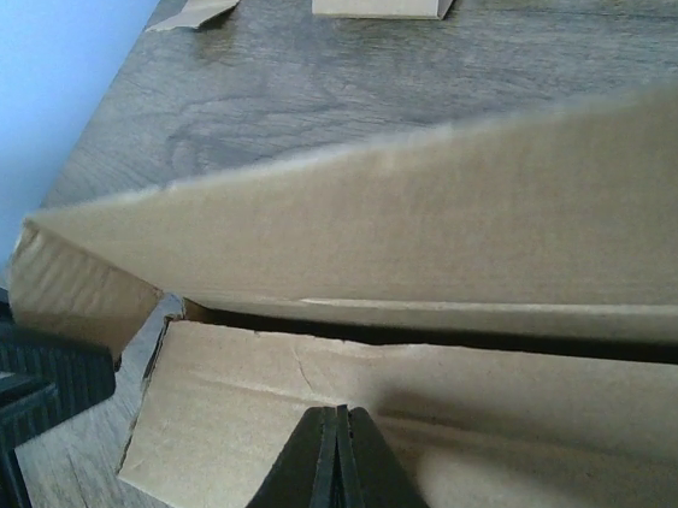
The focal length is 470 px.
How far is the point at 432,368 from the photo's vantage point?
9.5 centimetres

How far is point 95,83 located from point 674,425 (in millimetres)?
666

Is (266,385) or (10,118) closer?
(266,385)

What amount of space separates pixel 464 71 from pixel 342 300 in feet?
0.57

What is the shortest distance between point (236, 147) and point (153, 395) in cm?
22.8

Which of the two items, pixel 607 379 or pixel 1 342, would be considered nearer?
pixel 607 379

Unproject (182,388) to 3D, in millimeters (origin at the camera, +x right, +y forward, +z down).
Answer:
(-46, 136, 39)

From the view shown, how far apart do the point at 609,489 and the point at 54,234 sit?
0.470 ft

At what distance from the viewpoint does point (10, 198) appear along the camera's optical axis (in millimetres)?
558

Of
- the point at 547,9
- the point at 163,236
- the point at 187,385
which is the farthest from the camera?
the point at 547,9

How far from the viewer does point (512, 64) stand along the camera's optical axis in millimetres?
224

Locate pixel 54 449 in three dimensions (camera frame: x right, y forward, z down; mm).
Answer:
(-207, 330, 143)

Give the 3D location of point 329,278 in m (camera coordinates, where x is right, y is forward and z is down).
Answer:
(-0.002, 0.101, 0.005)

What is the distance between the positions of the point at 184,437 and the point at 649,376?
11.0 cm

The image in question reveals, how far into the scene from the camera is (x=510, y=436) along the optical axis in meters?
0.08

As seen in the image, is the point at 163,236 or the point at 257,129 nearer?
the point at 163,236

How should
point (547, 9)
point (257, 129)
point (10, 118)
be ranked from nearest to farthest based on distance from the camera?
point (547, 9) < point (257, 129) < point (10, 118)

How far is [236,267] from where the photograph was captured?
11.1cm

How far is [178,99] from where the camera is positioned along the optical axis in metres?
0.42

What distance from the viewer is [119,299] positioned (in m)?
0.15

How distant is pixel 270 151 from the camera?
12.18 inches

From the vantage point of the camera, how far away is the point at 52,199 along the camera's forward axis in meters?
0.52

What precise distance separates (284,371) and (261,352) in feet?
0.03
